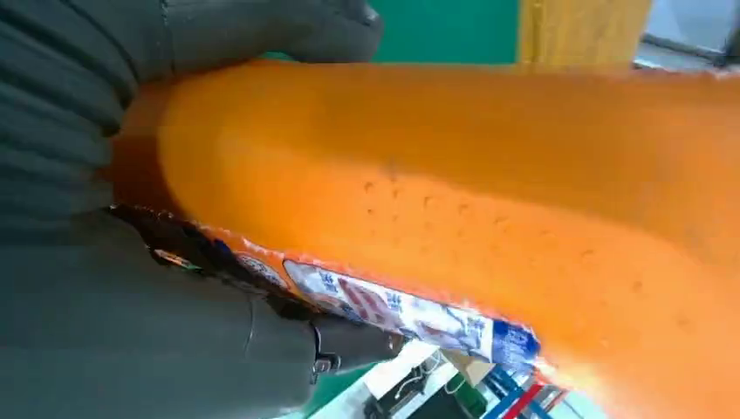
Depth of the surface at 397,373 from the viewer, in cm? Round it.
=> Approximately 90 cm
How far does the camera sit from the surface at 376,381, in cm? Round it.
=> Approximately 88 cm
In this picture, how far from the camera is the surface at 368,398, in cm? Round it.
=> Approximately 96 cm
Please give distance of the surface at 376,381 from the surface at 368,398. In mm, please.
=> Approximately 115 mm
